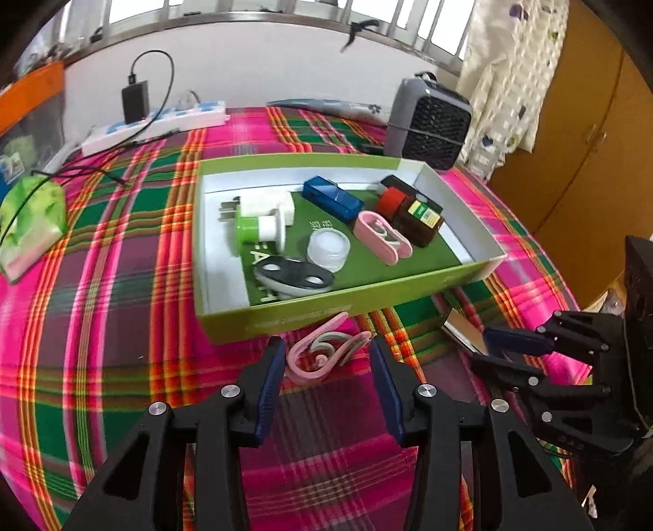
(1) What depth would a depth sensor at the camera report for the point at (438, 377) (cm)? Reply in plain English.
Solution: The point at (438, 377) sits about 14.0cm away.
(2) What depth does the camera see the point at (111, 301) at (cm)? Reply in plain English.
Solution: Looks like 12.3cm.
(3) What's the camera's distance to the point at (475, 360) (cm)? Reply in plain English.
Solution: Somewhere near 14.1cm.
